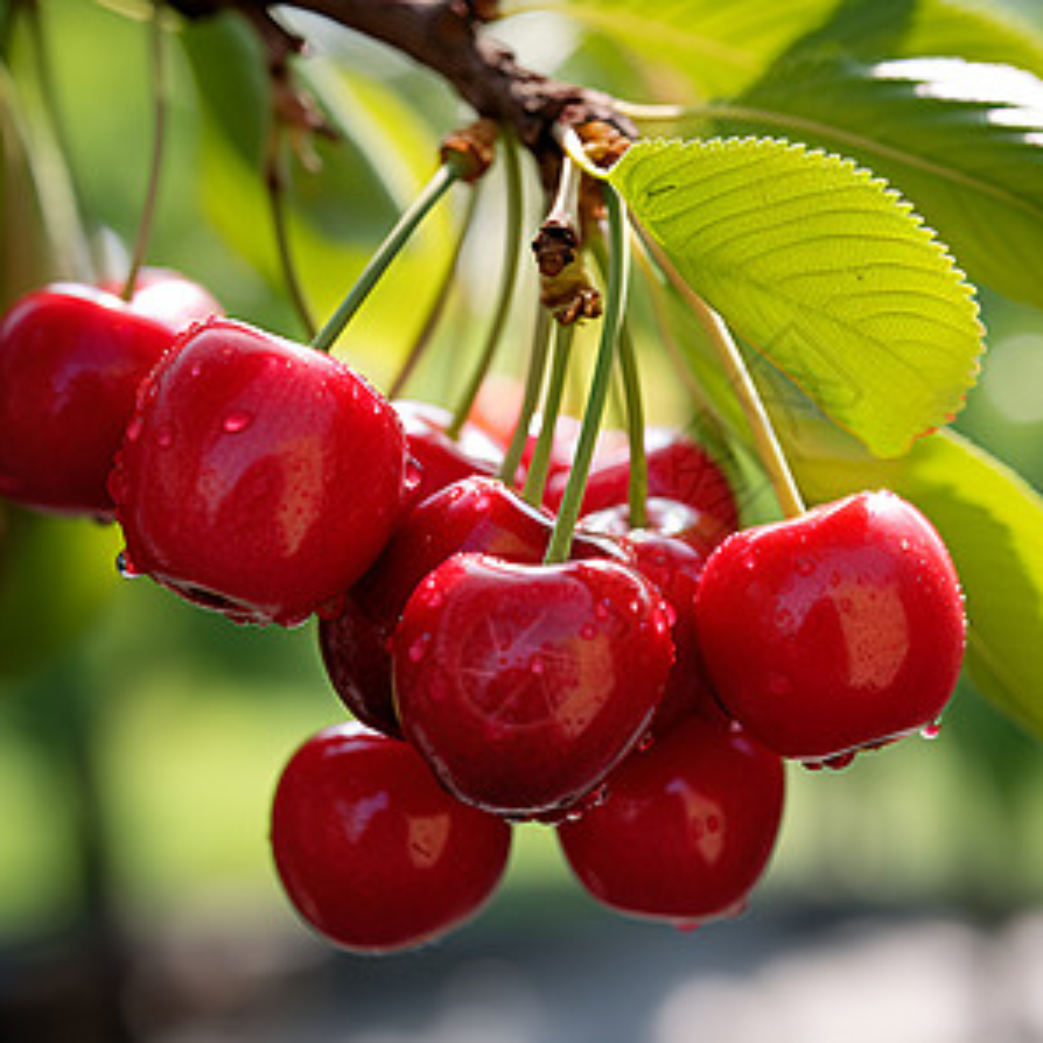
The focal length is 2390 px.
Input: For this image, determine the depth of the ripe red cherry at x=411, y=565. No need to be exact.
Output: approximately 206 mm
Input: Looking at this photo, what's the depth of the cherry stem at x=596, y=379? No need to be exact.
Output: approximately 203 mm
Input: For this image, determine the depth of the green leaf at x=1041, y=204. No need to be exact.
Output: approximately 222 mm
Input: What distance is there between the ripe red cherry at x=411, y=565 and the green leaf at x=1041, y=204? No need to be exact.
Output: approximately 68 mm
Input: Estimate the camera's range to the spot at pixel x=722, y=631. No need to be exact.
Output: approximately 203 mm
Input: Distance from the cherry stem at x=596, y=379 to the spot at pixel x=789, y=218? No need to be exact.
Output: approximately 21 mm
Input: Is it more than 93 mm from the camera to the spot at pixel x=687, y=708?
Output: yes
Input: How far do you reckon the spot at pixel x=687, y=708 is from the spot at pixel x=722, y=631? No need to be exact.
Output: approximately 18 mm
